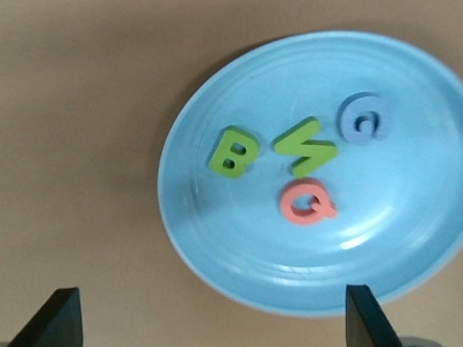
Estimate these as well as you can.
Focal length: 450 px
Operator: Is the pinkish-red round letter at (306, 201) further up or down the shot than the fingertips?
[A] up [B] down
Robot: A
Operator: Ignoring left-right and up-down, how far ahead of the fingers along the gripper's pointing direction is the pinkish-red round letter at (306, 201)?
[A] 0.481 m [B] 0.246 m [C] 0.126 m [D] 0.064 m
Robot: C
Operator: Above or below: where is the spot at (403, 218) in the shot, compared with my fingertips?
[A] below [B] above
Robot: B
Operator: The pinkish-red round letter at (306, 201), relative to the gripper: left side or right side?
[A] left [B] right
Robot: B
